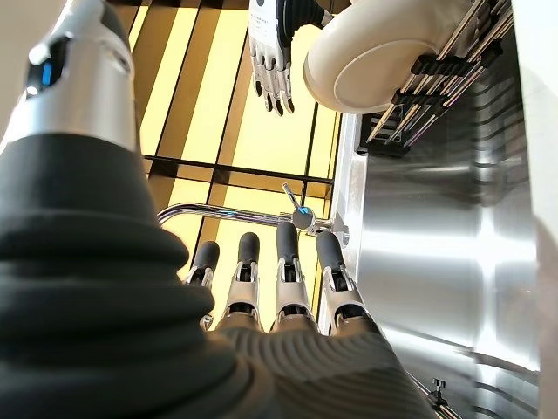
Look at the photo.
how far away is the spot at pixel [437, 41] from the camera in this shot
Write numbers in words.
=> two hundred eighty-one millimetres
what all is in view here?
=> robot hands, faucet, metal sink, white dish, wire rack, yellow striped panels
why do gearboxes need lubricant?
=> It cuts friction and wear between the gear teeth and helps carry heat away.
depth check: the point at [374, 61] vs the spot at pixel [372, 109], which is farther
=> the spot at pixel [372, 109]
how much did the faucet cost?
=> can't tell from a photo
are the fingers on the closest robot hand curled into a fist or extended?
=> extended
